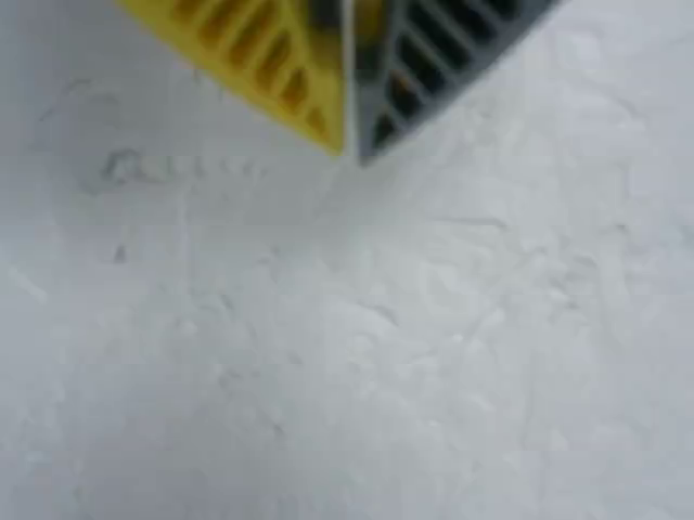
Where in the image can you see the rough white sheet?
(358,359)

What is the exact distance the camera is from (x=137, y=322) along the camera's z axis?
154 millimetres

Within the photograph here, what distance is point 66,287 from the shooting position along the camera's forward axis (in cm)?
15.4

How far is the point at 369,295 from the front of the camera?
0.503 feet

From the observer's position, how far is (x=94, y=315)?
0.154 m
